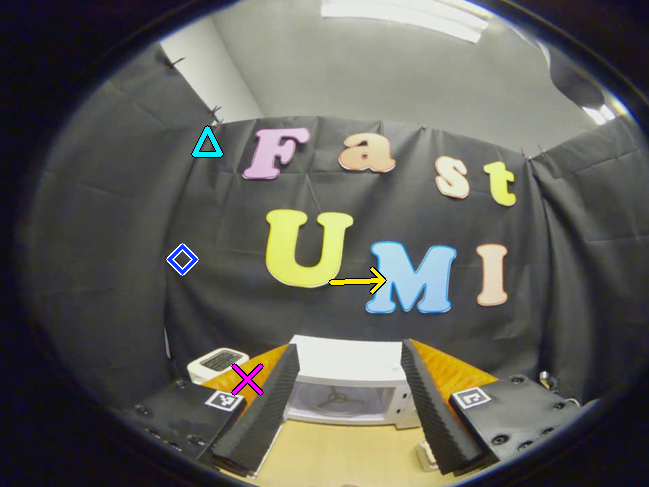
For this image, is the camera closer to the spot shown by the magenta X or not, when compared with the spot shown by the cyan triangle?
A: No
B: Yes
B
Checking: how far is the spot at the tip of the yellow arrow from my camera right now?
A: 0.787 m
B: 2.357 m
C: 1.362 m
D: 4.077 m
A
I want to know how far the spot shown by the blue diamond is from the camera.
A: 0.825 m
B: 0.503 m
A
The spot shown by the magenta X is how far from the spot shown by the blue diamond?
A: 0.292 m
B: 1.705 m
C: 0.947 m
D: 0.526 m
C
